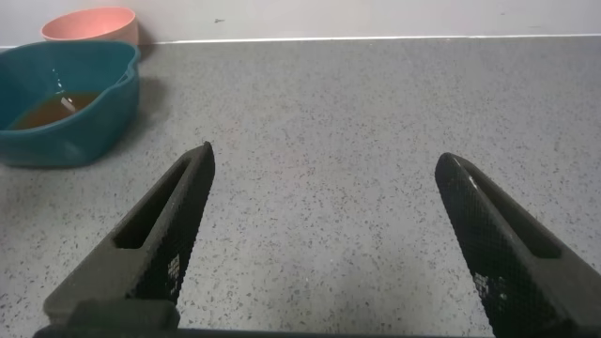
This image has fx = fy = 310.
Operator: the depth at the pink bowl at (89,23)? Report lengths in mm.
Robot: 561 mm.
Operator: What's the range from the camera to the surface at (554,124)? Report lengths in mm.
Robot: 405 mm.
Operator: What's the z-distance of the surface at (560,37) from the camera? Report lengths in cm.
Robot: 60.5 cm.
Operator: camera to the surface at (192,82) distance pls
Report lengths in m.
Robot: 0.515 m.
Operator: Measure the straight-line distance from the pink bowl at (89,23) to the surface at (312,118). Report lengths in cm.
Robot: 47.3 cm.
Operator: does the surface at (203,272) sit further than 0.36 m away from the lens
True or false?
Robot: False.
